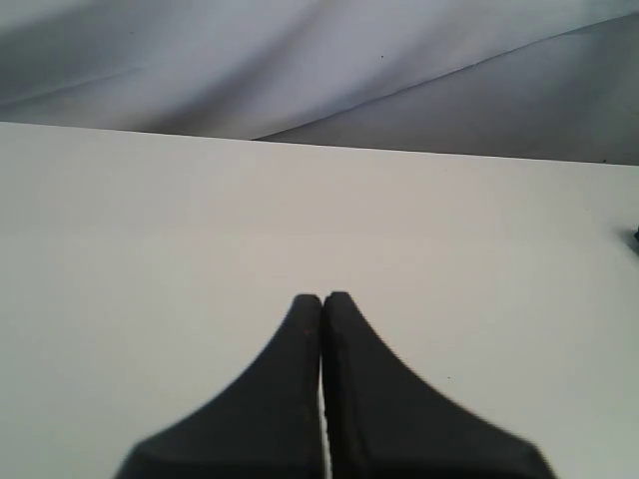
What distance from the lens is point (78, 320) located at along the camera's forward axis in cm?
37.2

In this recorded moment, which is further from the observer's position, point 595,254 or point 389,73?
point 389,73

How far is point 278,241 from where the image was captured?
48.2 cm

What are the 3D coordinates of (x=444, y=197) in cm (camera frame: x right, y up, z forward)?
(15.2, 2.4, 58.9)

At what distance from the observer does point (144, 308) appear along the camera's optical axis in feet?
1.275

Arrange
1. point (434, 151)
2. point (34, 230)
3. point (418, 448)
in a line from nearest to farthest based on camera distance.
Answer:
point (418, 448), point (34, 230), point (434, 151)

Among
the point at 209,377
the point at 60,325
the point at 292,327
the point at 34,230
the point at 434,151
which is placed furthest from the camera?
the point at 434,151

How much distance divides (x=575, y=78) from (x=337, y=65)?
1.477 ft

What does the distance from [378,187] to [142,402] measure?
370mm

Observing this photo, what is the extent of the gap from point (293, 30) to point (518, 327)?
0.658 meters

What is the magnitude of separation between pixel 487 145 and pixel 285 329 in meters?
0.995

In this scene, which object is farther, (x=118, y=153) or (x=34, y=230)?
(x=118, y=153)

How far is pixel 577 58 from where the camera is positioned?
0.916m

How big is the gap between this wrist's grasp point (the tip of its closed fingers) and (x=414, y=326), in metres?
0.294

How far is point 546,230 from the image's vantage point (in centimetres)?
54.4

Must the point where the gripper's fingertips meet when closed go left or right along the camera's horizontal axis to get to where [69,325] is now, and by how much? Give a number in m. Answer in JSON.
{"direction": "left", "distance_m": 0.186}

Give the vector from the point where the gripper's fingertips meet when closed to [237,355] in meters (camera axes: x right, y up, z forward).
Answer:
(-0.060, -0.069, 0.238)

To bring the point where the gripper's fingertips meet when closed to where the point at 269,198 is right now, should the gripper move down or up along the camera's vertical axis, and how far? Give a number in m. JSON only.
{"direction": "up", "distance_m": 0.054}

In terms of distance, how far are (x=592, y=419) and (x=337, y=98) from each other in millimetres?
719

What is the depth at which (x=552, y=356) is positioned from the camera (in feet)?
1.261

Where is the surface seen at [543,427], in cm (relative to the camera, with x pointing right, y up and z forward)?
(15.0, -13.9, 32.9)

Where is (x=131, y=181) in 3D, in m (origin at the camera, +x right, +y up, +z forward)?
(-0.210, 0.041, 0.555)

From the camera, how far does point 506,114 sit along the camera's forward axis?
973 mm

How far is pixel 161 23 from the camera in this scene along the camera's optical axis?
0.865 meters

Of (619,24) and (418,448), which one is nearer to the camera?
(418,448)

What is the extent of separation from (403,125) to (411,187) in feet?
1.330

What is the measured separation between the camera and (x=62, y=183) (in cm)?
53.7
